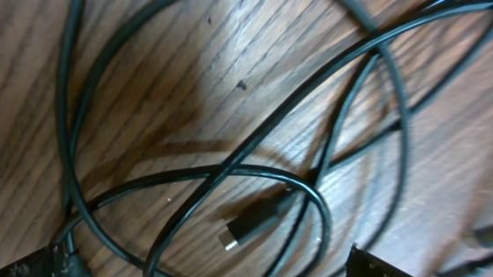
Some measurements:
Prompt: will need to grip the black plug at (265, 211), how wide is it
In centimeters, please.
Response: about 1.5 cm

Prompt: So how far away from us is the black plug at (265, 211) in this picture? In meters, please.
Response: about 0.137 m

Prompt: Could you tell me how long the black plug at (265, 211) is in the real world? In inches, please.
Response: about 1.7 in

